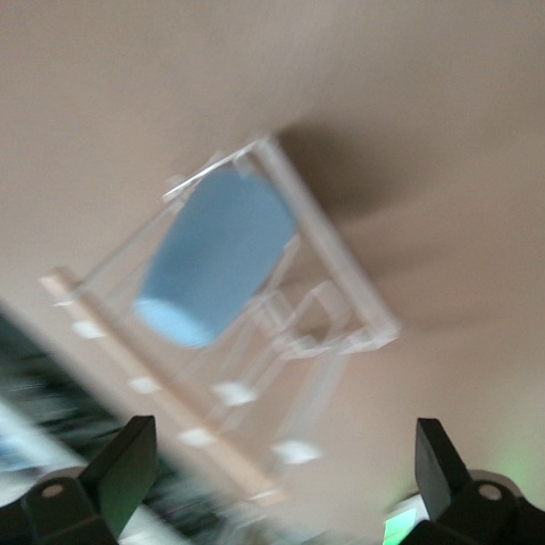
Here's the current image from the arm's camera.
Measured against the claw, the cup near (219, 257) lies left.
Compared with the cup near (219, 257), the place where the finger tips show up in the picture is lower.
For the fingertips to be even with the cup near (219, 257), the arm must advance 10.8 cm.
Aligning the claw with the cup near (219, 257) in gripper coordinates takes 4.7 cm to the left and 6.5 cm up.
